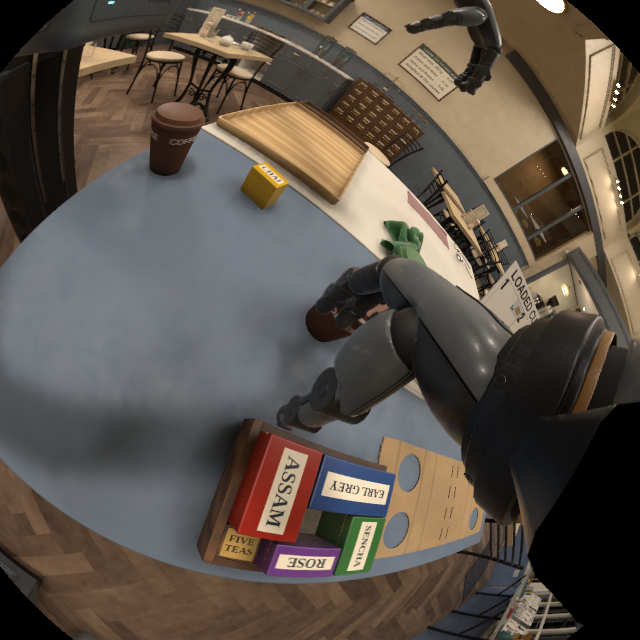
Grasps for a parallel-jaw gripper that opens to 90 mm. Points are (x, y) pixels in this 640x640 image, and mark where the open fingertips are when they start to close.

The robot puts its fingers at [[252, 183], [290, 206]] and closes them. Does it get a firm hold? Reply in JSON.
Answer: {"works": false, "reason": "finger_hits_object"}

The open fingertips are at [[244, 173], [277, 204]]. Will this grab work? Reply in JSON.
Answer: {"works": true}

